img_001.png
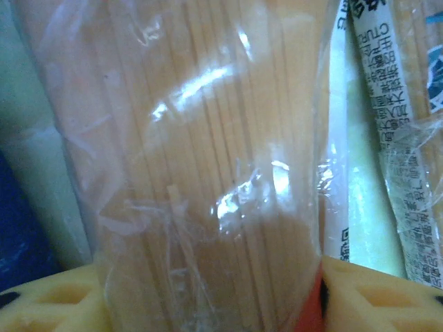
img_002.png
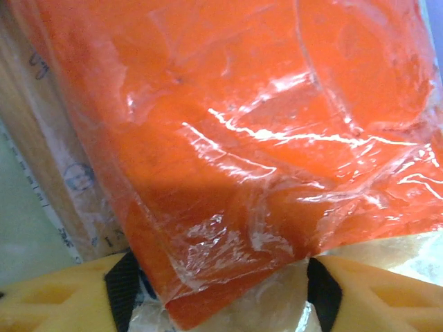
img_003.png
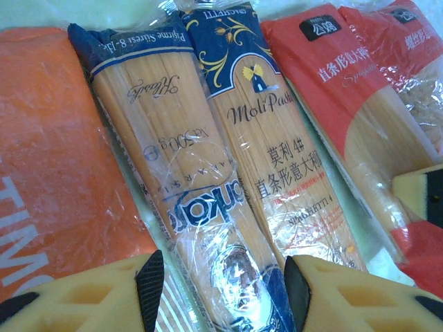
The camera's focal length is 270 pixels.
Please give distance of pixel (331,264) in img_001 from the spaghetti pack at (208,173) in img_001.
around 1.8 inches
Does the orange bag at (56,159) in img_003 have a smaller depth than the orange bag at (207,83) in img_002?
nope
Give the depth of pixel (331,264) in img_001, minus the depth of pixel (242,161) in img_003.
-4.9 inches
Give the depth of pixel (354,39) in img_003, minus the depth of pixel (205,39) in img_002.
6.5 inches
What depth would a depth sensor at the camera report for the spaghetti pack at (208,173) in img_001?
around 2.4 inches
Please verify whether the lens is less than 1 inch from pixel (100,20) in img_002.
nope
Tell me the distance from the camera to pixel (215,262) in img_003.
around 6.7 inches
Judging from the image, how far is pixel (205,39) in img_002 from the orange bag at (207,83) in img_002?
around 0.5 inches
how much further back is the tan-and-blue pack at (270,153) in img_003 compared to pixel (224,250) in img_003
around 1.3 inches
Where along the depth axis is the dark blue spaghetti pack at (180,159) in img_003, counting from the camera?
around 6.6 inches
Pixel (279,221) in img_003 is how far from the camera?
around 8.0 inches
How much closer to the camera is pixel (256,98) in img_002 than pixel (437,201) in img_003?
4.4 inches
